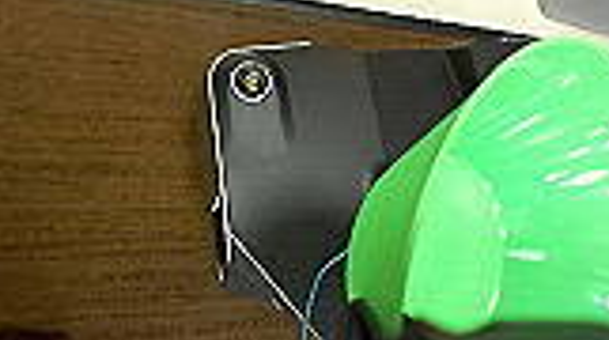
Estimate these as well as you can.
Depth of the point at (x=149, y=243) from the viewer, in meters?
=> 0.68 meters
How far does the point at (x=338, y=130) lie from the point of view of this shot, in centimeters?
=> 49 centimeters
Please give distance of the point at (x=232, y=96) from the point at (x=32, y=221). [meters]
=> 0.48 meters
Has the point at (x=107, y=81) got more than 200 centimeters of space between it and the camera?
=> no
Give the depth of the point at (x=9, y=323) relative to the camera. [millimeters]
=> 614 millimeters
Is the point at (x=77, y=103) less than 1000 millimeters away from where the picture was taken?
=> yes
